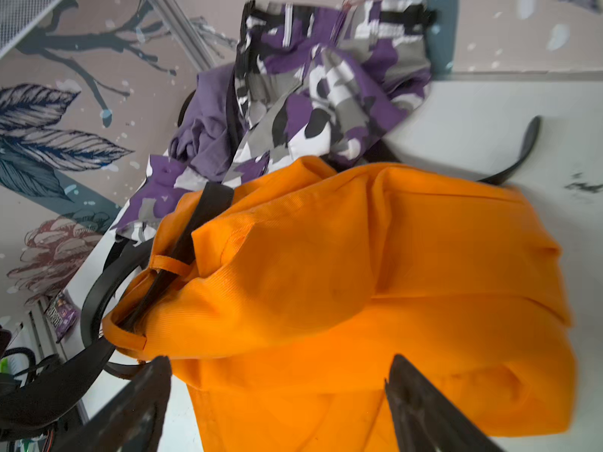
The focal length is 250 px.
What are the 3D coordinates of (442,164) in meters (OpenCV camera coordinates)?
(0.185, -0.077, 0.355)

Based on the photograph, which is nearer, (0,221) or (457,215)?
(457,215)

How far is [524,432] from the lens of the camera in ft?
0.684

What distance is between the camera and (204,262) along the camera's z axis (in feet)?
0.667

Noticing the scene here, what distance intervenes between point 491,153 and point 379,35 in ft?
0.730

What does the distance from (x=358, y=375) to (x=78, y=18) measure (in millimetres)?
806

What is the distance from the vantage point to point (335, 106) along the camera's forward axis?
0.349 meters

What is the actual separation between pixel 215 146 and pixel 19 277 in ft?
1.887

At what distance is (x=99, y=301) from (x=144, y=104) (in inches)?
24.56

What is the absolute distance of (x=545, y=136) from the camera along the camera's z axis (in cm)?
32.4

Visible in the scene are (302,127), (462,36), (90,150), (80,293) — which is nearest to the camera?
(302,127)

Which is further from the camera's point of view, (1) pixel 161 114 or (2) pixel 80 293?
(1) pixel 161 114

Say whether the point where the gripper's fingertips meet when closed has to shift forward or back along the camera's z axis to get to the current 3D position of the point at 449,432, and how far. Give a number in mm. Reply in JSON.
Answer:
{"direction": "back", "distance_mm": 28}

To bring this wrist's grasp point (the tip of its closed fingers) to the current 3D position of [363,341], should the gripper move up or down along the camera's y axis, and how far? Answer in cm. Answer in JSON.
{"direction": "down", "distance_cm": 4.7}

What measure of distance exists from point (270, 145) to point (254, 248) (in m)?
0.240

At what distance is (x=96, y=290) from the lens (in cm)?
21.5

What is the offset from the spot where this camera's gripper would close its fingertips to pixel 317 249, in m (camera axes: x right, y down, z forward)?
(0.021, -0.031, 0.120)

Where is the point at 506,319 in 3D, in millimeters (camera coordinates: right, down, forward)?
(146, 62, 197)

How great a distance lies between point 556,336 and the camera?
197 millimetres

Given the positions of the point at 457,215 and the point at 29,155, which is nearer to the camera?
the point at 457,215

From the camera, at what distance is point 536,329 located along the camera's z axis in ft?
0.645

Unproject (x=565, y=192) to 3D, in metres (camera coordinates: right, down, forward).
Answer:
(0.274, -0.033, 0.292)

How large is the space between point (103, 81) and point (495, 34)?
2.537 ft

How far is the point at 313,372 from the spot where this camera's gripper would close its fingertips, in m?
0.182

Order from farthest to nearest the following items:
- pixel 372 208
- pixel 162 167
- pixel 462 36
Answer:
pixel 162 167, pixel 462 36, pixel 372 208

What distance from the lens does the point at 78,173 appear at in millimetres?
577

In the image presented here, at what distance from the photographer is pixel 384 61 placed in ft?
1.330
